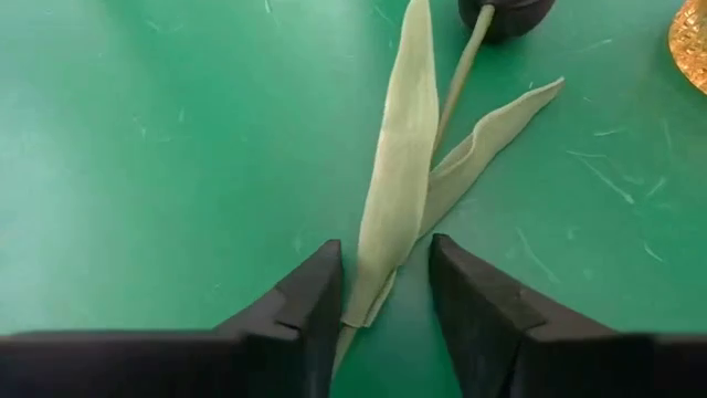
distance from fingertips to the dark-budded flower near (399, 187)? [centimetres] About 2.6 centimetres.
